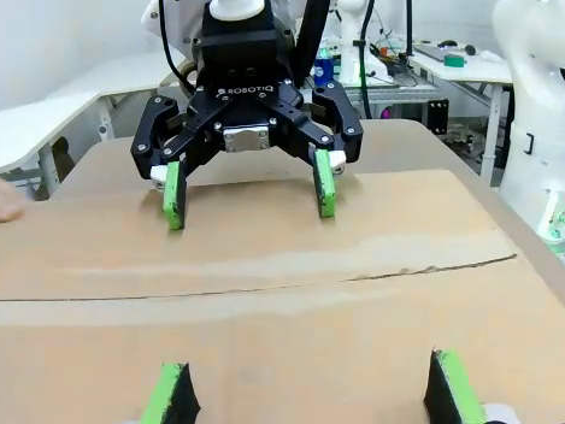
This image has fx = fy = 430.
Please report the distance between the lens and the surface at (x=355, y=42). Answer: It's roughly 1566 millimeters from the lens.
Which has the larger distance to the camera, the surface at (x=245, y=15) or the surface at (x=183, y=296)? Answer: The surface at (x=245, y=15) is farther.
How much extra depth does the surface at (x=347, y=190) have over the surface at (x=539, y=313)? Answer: Something like 96 millimeters.
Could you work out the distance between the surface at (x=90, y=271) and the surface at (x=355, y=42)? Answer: It's about 1557 millimeters.
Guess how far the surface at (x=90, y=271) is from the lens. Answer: Somewhere near 218 millimeters.
